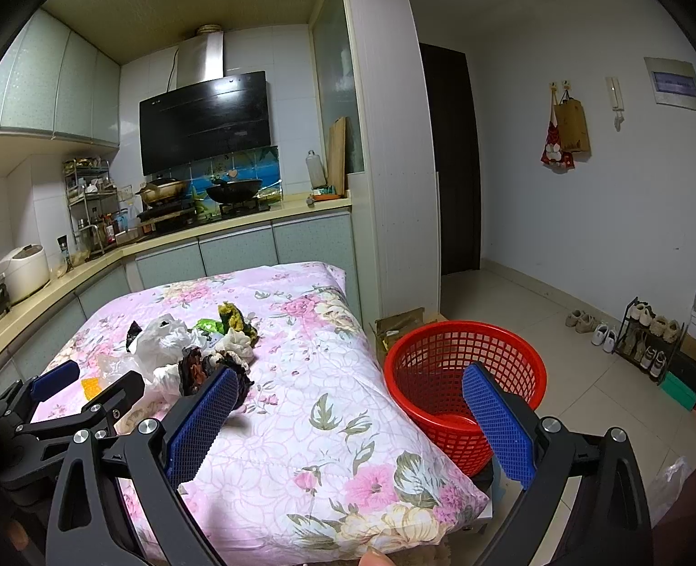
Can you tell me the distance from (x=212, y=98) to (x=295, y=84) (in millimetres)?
551

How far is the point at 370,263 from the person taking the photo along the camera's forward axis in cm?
124.2

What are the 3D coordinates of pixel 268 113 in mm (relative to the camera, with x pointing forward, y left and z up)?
(1517, 510, 1091)

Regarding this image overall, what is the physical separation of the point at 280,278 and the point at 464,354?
0.416 meters

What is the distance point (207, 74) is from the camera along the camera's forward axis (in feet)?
4.045

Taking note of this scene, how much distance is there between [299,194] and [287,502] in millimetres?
1775

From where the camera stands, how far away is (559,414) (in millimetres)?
809

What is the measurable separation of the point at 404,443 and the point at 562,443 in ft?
0.594

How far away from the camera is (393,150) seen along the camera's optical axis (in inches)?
40.01

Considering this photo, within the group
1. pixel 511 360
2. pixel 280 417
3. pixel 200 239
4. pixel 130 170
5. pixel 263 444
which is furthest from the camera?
pixel 130 170

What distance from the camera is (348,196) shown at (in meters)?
1.306

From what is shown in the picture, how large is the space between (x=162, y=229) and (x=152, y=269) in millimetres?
268

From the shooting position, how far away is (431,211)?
114.8 centimetres

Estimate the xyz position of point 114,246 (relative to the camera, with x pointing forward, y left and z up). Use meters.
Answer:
(1.178, 1.340, 0.221)

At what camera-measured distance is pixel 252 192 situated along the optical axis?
140.5cm

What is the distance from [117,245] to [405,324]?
64.92 inches

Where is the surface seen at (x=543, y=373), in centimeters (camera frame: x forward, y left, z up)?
(26.3, -23.4, -10.7)

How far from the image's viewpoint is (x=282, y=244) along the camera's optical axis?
128.3cm

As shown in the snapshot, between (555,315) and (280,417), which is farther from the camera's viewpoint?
(555,315)

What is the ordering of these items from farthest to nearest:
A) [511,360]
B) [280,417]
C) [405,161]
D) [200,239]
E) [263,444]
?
[200,239]
[405,161]
[511,360]
[280,417]
[263,444]

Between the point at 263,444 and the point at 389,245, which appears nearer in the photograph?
the point at 263,444

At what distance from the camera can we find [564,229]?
4.810ft

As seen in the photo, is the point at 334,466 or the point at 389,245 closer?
the point at 334,466
